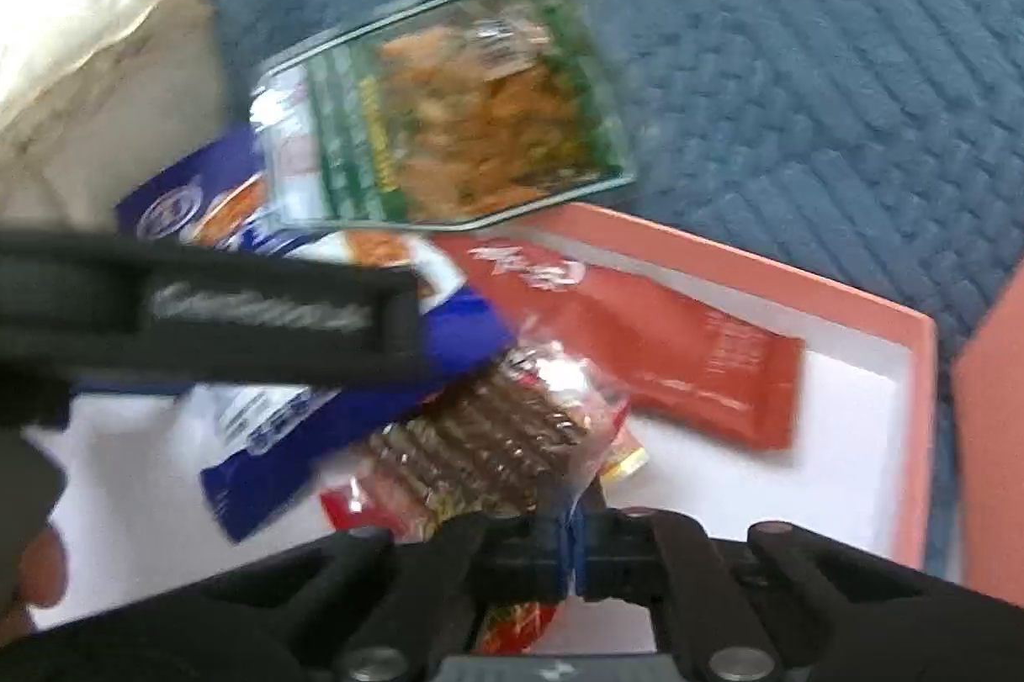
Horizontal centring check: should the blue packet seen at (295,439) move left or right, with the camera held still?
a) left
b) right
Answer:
b
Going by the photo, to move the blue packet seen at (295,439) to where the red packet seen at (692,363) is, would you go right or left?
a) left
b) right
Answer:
b
